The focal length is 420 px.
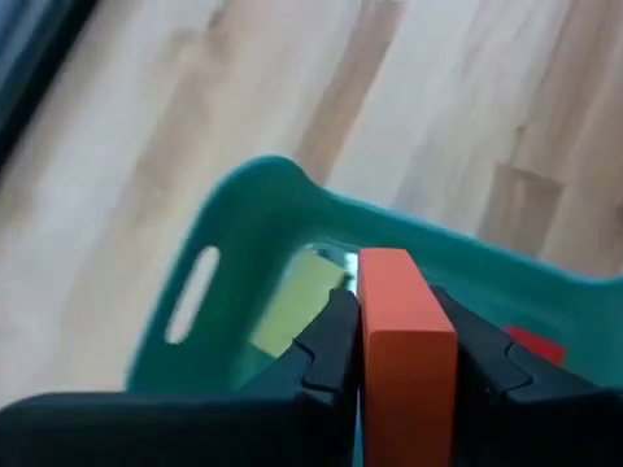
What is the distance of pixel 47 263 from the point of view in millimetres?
306

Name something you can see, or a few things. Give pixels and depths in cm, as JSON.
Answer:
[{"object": "orange block", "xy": [403, 353], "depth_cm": 6.6}]

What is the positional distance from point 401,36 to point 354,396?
26.1 centimetres

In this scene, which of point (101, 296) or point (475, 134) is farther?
point (101, 296)

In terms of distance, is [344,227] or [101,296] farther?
[101,296]

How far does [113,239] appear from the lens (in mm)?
296

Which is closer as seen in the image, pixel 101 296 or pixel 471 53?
pixel 471 53

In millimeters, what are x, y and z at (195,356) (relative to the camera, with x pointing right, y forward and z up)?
(-58, 215, -61)

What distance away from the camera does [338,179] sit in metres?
0.264

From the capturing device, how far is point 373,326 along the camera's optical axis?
2.68 inches

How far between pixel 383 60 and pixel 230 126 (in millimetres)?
111

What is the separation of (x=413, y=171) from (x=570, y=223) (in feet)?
0.308

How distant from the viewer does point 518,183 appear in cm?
23.5

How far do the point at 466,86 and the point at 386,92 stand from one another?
0.050m

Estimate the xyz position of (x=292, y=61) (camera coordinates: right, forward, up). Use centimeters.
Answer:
(-1.2, 29.0, 11.8)

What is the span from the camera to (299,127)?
0.913 ft

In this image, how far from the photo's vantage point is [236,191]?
0.643 ft

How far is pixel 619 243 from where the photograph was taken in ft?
0.705
